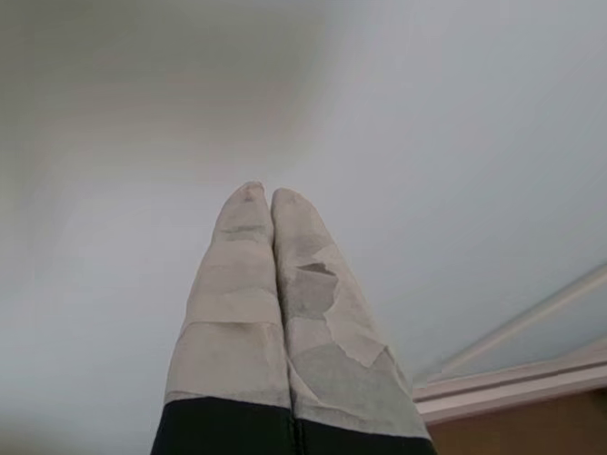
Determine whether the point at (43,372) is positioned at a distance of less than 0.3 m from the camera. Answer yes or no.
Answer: no
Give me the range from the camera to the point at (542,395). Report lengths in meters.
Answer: about 1.088 m
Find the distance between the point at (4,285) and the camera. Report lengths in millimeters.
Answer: about 315 mm
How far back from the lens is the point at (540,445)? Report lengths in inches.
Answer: about 43.8 in
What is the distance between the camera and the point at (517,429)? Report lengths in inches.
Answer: about 43.9 in
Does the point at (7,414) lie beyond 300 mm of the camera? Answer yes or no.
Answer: yes
